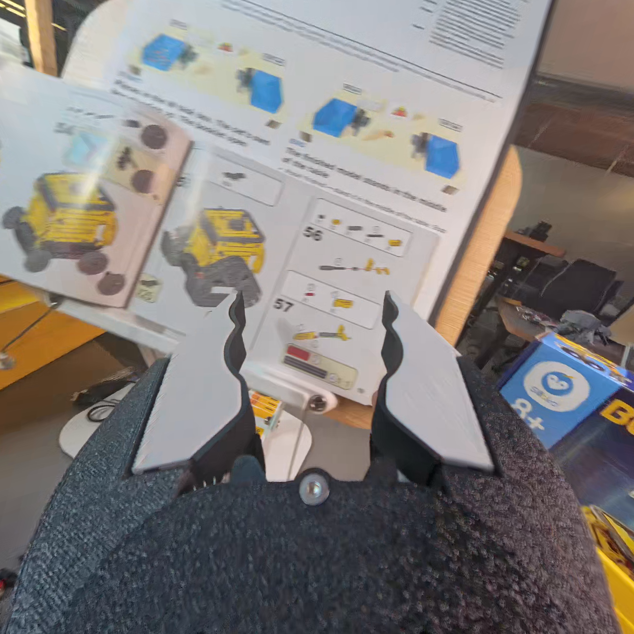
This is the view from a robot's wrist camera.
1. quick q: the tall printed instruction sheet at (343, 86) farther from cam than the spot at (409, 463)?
Yes.
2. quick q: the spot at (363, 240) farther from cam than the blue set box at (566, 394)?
No.
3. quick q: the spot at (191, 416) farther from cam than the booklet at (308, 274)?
No.
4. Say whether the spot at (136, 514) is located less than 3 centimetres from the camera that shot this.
No.
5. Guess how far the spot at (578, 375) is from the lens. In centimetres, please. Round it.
23 centimetres.
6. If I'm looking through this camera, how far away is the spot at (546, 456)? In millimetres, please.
61 millimetres.
